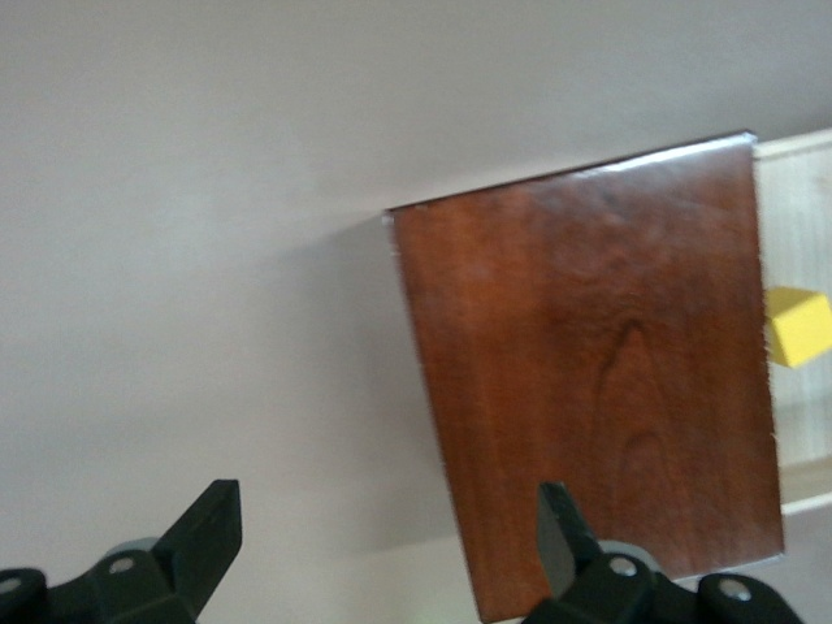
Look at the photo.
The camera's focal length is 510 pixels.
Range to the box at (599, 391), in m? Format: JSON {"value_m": 0.376}
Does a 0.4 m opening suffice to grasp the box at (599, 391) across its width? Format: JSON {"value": true}
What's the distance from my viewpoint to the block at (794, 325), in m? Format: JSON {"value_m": 0.431}
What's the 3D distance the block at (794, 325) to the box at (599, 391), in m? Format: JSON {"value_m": 0.203}
